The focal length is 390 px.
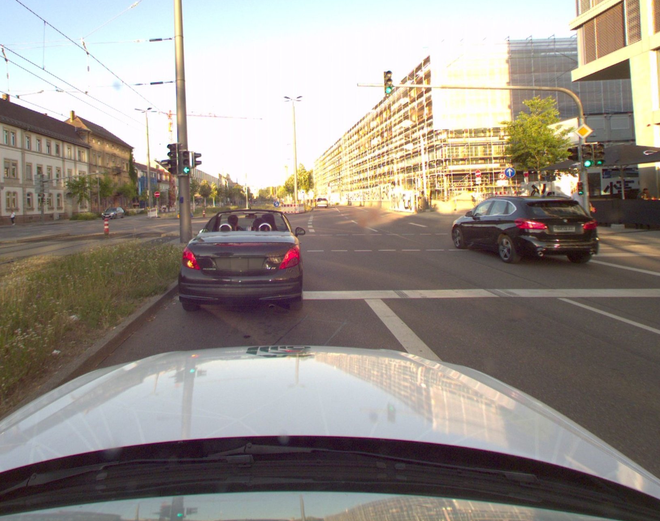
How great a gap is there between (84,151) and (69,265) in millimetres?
66267

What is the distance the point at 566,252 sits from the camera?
8.80 metres

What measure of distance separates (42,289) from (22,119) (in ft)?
183

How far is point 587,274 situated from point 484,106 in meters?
51.9

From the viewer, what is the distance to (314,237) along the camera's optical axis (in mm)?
15726

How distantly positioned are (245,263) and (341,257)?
547cm

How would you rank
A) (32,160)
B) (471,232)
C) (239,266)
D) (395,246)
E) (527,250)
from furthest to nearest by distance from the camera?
(32,160)
(395,246)
(471,232)
(527,250)
(239,266)

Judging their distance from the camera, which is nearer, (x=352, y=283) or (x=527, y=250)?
(x=352, y=283)

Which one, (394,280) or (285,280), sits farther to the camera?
(394,280)

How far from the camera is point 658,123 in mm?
21435

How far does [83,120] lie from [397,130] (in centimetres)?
6209

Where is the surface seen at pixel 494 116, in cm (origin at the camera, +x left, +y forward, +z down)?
(-2163, 5423, -1922)

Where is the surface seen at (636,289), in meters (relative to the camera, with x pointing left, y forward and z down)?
(-4.86, 7.35, 0.38)

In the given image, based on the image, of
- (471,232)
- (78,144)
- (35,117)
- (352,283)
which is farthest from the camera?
(78,144)

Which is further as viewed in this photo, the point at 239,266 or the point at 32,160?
the point at 32,160

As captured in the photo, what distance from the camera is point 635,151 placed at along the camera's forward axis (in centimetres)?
1864

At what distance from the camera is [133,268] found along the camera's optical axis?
284 inches

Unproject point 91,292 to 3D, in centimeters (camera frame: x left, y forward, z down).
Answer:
(363, 563, 49)

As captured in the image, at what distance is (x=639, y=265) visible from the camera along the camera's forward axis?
32.0ft

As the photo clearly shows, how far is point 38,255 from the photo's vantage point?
11197mm

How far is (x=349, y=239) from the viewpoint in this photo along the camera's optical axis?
14938 mm

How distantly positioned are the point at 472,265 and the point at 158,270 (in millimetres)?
6776

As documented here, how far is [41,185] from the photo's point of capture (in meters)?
41.0
